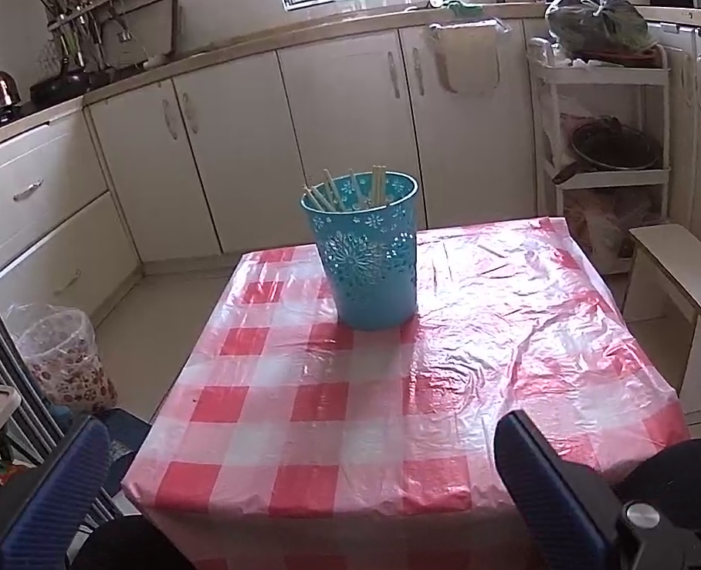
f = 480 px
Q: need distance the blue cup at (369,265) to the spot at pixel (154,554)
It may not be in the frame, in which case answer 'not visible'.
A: Around 14.9 inches.
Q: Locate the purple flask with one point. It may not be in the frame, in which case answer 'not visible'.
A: not visible
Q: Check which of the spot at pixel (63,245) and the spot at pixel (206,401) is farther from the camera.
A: The spot at pixel (63,245), it's more distant.
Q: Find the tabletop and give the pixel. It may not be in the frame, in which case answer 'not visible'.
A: (380,427)
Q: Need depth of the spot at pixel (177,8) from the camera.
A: Estimated at 66.3 inches.
